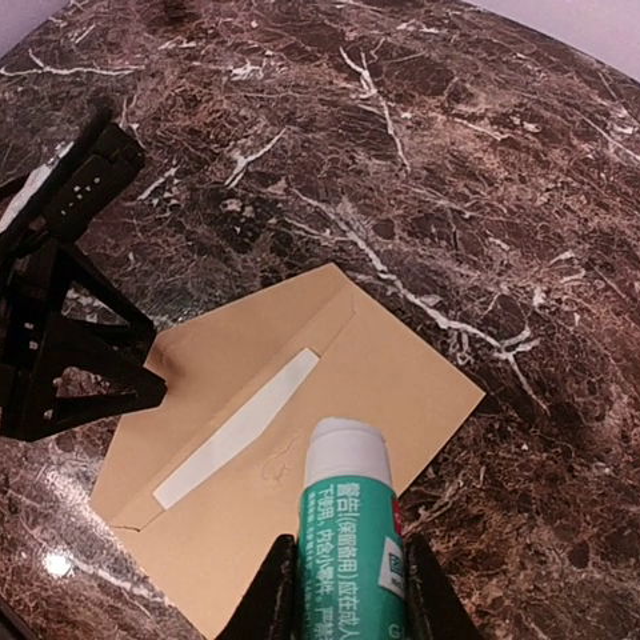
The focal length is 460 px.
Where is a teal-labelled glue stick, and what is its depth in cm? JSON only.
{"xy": [350, 539], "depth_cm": 7.8}
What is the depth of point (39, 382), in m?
0.173
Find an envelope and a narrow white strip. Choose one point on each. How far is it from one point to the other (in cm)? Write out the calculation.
Envelope: at (308, 340), depth ≈ 27.8 cm
Narrow white strip: at (248, 423), depth ≈ 25.9 cm
Difference in the image plane ≈ 5.9 cm
Depth difference = 27.8 - 25.9 = 1.9 cm
Distance = √(difference in the image plane² + depth difference²) = √(5.9² + 1.9²) = 6.2 cm
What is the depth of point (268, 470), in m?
0.249
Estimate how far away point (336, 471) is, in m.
0.089
